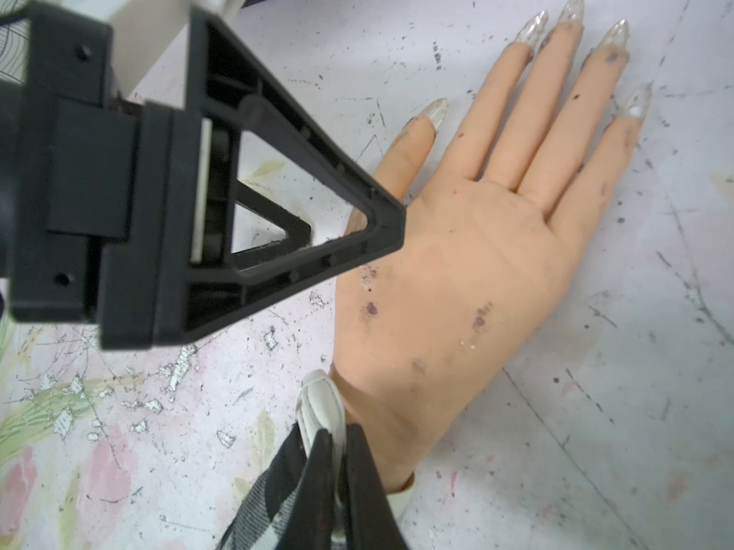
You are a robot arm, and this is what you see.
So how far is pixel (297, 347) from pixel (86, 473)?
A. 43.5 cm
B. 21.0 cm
B

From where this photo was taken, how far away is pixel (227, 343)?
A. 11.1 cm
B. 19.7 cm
B

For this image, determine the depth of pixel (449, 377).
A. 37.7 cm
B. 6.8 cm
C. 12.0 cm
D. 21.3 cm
C

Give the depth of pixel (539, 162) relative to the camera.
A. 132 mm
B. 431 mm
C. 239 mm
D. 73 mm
A

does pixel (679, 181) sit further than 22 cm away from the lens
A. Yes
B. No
B

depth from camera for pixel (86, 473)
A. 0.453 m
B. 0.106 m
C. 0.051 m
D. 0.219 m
D

